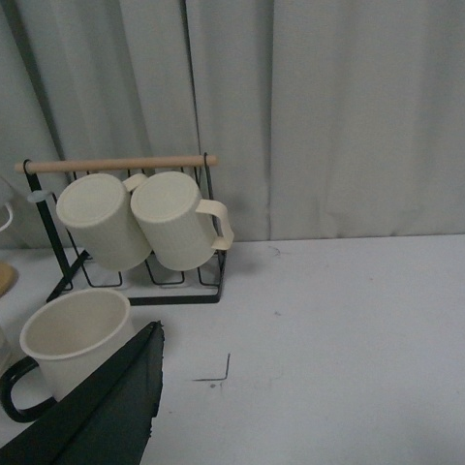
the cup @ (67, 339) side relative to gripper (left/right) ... left
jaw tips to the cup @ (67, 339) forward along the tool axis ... 8.2 in
